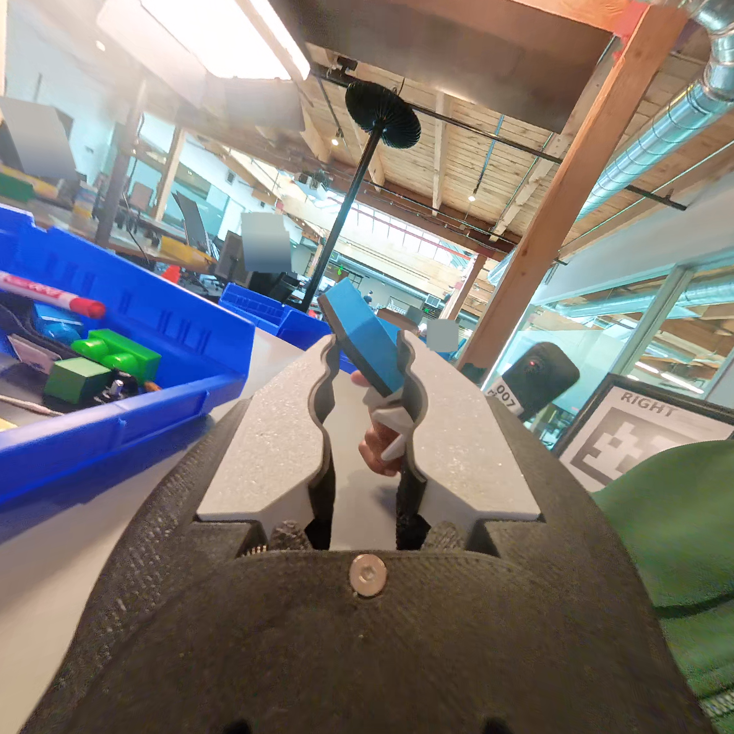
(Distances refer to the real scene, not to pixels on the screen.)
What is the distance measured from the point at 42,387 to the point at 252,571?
0.988 ft

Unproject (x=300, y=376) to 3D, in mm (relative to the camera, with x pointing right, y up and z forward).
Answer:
(-22, -3, 102)

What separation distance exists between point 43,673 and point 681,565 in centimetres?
35.0

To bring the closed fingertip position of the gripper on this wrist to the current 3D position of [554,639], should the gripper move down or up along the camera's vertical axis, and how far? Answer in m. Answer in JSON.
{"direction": "down", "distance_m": 0.055}

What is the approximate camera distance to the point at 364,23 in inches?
73.76

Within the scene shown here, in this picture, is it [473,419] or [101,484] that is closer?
[473,419]

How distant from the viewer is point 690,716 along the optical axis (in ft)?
0.132

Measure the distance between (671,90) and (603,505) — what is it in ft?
11.741

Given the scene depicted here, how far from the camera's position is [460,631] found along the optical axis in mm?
44

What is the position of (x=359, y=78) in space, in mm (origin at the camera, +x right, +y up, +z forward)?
(-88, 3238, 3452)

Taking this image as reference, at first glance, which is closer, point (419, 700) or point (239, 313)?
point (419, 700)

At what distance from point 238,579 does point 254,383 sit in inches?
16.35

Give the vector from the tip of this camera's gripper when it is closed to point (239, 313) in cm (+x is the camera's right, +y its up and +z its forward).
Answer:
(-33.0, 12.3, 64.7)

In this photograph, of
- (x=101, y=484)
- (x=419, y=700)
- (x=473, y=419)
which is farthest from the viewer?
(x=101, y=484)

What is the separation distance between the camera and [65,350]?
266mm

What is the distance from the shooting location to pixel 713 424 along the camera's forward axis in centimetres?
52.1

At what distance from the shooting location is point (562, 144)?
115.33 inches

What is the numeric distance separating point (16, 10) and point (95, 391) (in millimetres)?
7199

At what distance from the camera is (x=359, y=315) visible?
141mm

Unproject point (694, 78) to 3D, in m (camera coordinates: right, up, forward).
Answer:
(1.630, 1.438, 1.533)

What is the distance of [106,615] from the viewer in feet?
0.161

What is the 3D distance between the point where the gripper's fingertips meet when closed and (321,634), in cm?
12.1

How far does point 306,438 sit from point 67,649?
138 mm

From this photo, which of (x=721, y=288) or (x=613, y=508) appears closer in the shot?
(x=613, y=508)

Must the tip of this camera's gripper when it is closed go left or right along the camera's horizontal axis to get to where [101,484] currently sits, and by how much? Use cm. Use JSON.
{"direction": "left", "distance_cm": 16.5}

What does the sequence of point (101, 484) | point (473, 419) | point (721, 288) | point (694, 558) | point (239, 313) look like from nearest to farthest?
point (473, 419), point (101, 484), point (694, 558), point (239, 313), point (721, 288)

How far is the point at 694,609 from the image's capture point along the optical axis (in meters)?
0.191
